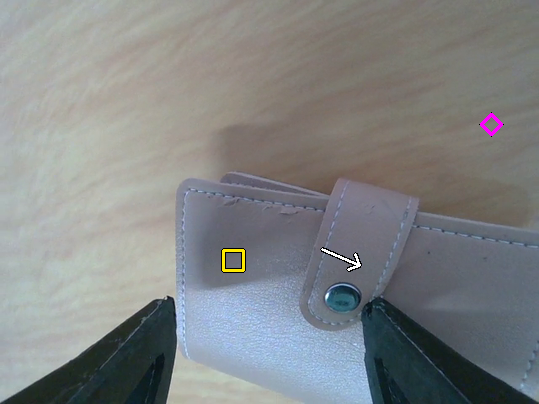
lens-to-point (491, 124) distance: 8.6 centimeters
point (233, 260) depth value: 10.5 centimeters
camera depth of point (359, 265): 9.0 centimeters
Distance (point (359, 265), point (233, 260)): 3.9 centimeters
